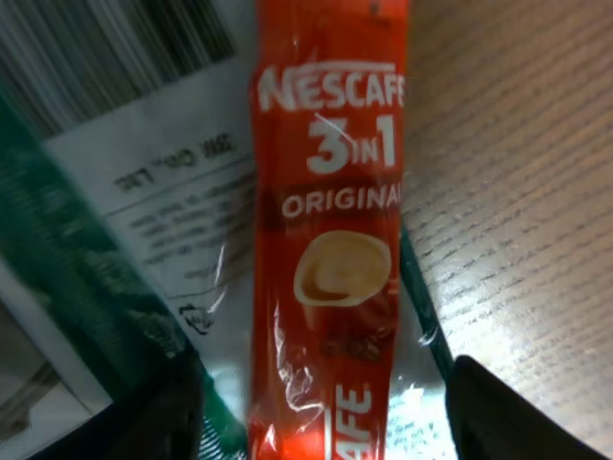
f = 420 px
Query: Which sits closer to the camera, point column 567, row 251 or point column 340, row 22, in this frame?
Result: Point column 340, row 22
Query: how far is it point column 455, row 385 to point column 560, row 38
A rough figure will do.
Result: 0.07 metres
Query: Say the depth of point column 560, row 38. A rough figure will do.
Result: 0.08 metres
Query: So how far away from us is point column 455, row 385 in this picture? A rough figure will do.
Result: 0.08 metres
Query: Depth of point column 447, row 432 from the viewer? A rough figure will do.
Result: 0.10 metres
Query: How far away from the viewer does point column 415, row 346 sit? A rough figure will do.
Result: 0.10 metres
